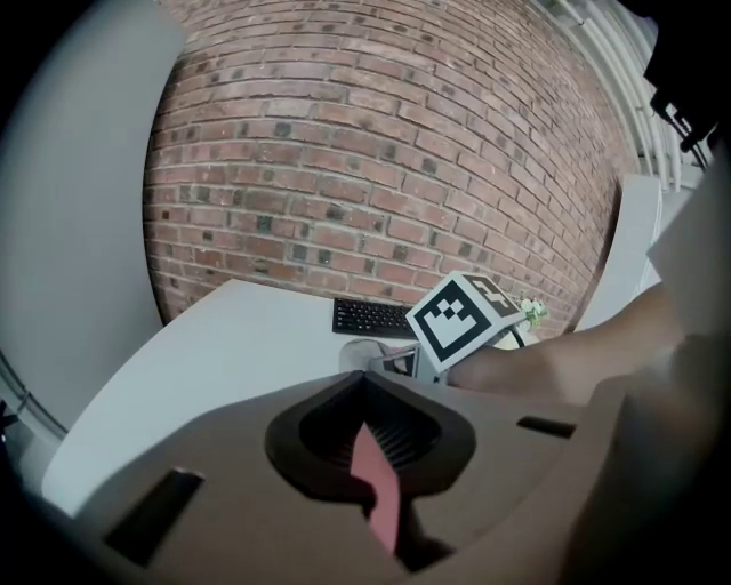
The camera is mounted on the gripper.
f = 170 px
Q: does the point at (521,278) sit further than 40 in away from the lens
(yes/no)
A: No
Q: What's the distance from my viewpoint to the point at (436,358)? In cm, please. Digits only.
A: 13
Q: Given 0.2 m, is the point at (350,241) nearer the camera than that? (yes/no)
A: No
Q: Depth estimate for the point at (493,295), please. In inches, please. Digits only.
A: 5
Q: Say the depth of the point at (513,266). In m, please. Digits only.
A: 0.50
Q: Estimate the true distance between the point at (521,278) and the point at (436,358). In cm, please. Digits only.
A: 68
